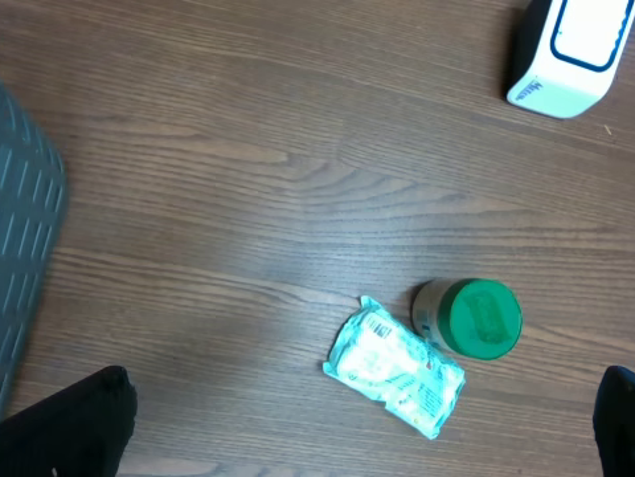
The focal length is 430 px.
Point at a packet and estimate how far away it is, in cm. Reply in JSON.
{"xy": [385, 363], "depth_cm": 38.4}
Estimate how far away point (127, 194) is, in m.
0.378
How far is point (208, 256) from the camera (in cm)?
38.7
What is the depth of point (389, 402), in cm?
38.3
